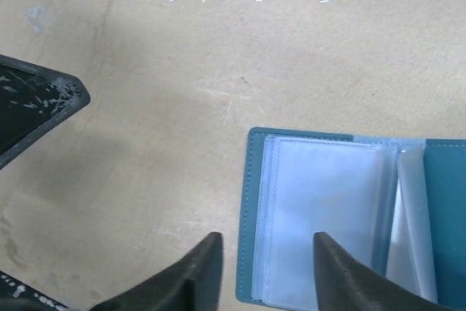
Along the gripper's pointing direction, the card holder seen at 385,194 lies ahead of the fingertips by 3.9 cm.
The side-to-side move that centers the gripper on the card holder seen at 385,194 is 6.1 cm right.
